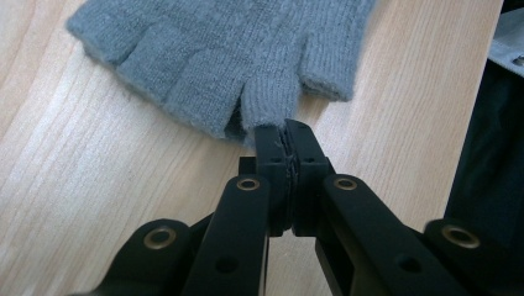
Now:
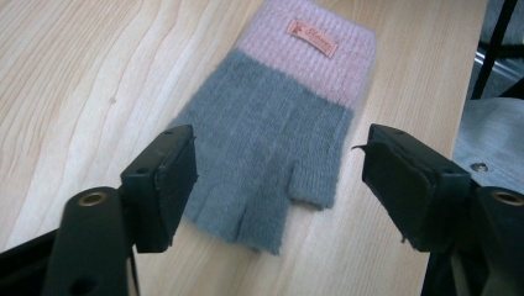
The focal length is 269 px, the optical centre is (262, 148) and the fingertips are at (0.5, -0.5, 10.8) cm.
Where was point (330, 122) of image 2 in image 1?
out of view
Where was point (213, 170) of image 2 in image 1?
[194, 28]
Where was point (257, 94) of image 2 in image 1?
out of view
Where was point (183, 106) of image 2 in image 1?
out of view
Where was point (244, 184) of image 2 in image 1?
[240, 52]
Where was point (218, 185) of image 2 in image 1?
[201, 51]
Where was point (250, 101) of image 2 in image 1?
out of view
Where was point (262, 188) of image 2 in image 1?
[266, 61]
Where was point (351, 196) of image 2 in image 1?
[367, 90]
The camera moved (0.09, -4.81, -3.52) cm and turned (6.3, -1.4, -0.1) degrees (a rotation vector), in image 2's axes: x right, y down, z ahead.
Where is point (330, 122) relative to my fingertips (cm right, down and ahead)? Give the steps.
Match in image 1: out of view, so can't triangulate
Estimated depth ≈ 18.2 cm
Right of the camera = (x − centre x) × depth / focal length = (330 − 262) × 18.2 / 269 = 4.6 cm
Down from the camera = (y − centre y) × depth / focal length = (122 − 148) × 18.2 / 269 = -1.8 cm
From the fingertips = (right, down, depth) − fingertips = (4.6, -1.8, 18.2) − (0.5, -0.5, 10.8) = (4.1, -1.3, 7.4) cm
Between the fingers? no
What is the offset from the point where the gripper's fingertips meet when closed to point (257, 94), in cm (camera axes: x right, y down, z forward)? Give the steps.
Match in image 1: out of view, so can't triangulate
Estimated depth ≈ 18.0 cm
Right of the camera = (x − centre x) × depth / focal length = (257 − 262) × 18.0 / 269 = -0.3 cm
Down from the camera = (y − centre y) × depth / focal length = (94 − 148) × 18.0 / 269 = -3.6 cm
From the fingertips = (right, down, depth) − fingertips = (-0.3, -3.6, 18.0) − (0.5, -0.5, 10.8) = (-0.8, -3.1, 7.2) cm
Between the fingers? no
